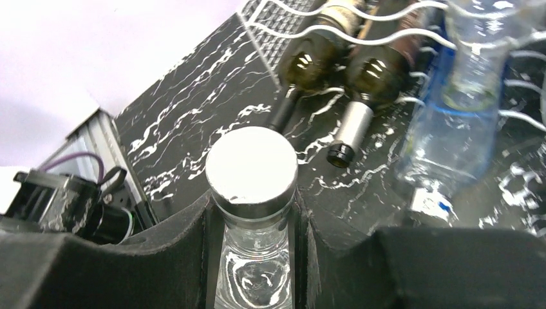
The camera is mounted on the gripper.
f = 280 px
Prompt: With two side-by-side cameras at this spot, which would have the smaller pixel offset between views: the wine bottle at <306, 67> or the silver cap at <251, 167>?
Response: The wine bottle.

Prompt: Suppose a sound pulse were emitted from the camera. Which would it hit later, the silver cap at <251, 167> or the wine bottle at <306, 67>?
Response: The wine bottle.

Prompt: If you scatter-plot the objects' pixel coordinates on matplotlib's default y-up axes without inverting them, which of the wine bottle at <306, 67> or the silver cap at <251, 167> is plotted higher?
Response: The silver cap.

